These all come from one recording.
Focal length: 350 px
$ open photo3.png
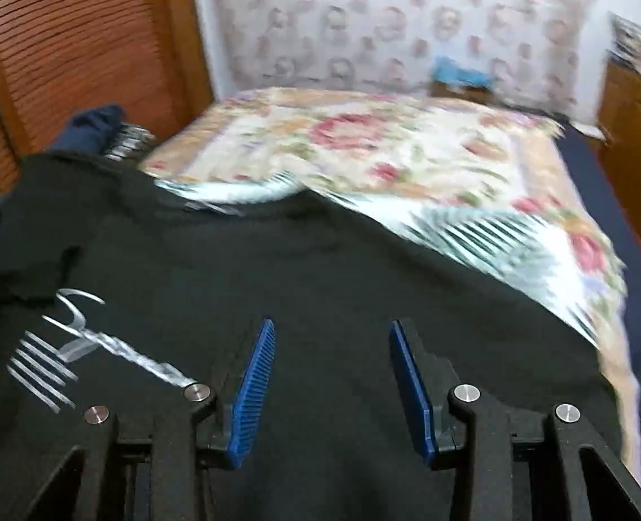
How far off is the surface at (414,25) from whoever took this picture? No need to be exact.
153 cm

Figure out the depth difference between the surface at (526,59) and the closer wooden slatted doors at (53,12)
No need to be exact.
87 cm

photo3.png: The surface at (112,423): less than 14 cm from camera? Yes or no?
yes

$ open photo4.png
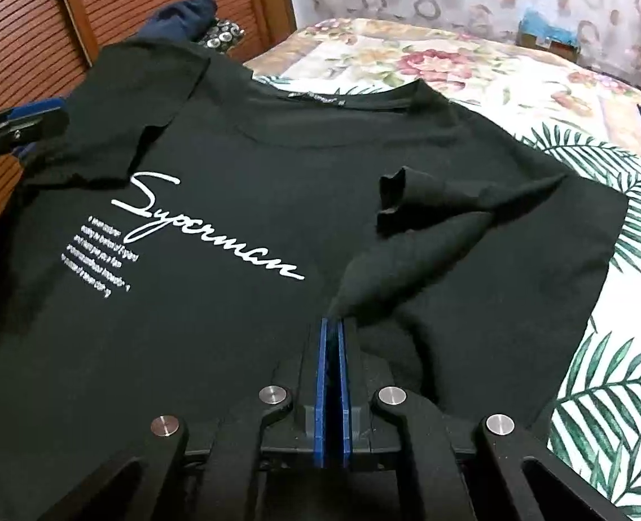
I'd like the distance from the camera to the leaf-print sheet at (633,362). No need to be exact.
12 cm

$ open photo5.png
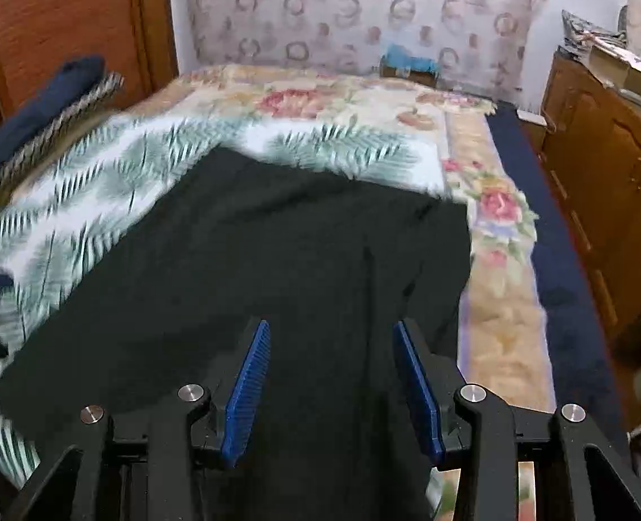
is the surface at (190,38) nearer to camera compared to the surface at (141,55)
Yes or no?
no

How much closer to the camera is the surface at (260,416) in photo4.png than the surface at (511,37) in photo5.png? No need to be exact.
142 cm

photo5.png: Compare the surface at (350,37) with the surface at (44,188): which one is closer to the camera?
the surface at (44,188)

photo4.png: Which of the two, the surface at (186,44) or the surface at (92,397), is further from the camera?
the surface at (186,44)

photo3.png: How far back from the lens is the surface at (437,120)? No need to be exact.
103 cm

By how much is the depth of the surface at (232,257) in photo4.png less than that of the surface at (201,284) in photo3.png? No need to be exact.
9 cm

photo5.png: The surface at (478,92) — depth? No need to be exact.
173 cm

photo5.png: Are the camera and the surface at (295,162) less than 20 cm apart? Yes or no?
no

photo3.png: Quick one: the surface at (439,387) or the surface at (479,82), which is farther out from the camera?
the surface at (479,82)

